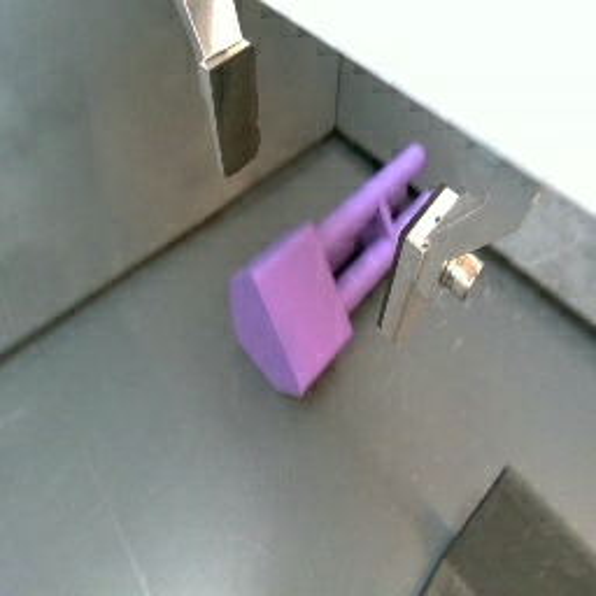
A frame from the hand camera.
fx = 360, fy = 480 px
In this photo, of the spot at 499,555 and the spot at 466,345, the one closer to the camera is the spot at 499,555.
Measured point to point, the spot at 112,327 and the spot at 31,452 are 6 cm apart.
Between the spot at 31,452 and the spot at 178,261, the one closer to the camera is the spot at 31,452.
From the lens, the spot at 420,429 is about 19 cm away.
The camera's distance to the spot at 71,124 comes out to 21 cm.
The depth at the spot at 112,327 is 22 cm.
